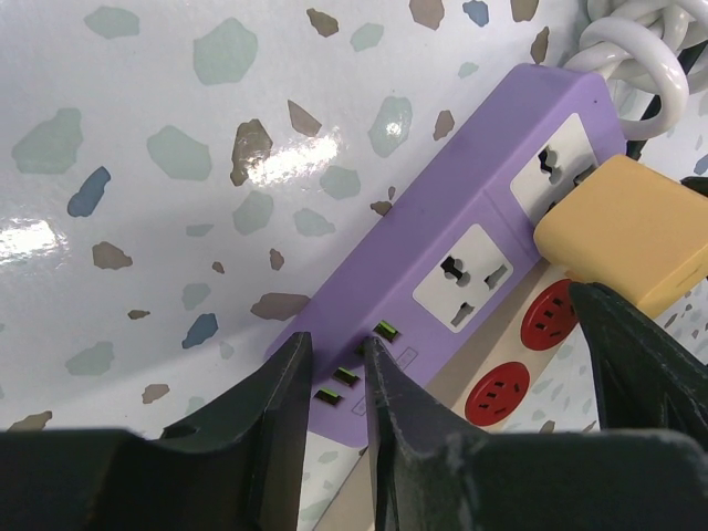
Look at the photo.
Operator: In image pixel coordinates, with x growing rightward, does the beige power strip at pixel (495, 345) have a smaller x value than the yellow plug?
Robot: Yes
Operator: Sweeping across the image from its right edge, which of the beige power strip or the yellow plug would the gripper draw level with first?
Robot: The yellow plug
Operator: If a printer prints this photo starting from its bottom edge, which of the beige power strip or the yellow plug gets printed first?
Robot: The beige power strip
